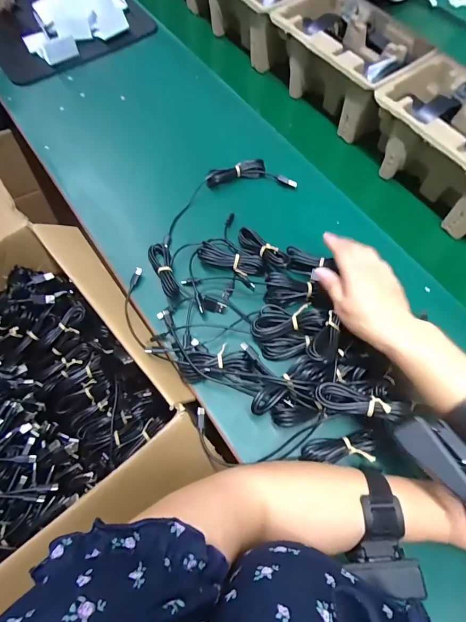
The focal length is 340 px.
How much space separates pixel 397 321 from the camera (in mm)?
326

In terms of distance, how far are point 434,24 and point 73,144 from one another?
2.517ft

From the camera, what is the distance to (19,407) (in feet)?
1.58

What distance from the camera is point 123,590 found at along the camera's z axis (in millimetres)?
177

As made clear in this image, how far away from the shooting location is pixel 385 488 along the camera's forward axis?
1.048 feet

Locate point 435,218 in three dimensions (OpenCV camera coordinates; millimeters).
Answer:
(303, -138, 510)

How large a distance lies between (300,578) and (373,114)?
57.3 centimetres

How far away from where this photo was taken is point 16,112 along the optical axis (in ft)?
1.83

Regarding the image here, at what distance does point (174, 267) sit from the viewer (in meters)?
0.46

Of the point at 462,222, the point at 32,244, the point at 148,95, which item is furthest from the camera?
the point at 148,95

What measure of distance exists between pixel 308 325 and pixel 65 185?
400 mm

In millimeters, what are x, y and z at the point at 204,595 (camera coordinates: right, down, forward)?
(-17, 163, 195)

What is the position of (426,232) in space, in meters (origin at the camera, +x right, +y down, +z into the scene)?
(0.296, -0.120, 0.520)

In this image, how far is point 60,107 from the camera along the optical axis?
1.885ft

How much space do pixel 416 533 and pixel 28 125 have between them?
742 millimetres

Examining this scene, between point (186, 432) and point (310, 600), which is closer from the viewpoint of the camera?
point (310, 600)

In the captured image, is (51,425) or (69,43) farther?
(69,43)

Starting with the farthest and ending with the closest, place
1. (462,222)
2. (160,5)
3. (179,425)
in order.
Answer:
(160,5), (462,222), (179,425)

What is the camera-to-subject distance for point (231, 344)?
43.4cm

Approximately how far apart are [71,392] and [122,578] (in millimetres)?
376

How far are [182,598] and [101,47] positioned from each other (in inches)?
32.29

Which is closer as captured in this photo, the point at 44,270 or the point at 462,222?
the point at 462,222

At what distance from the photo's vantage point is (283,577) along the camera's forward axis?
21.6 cm
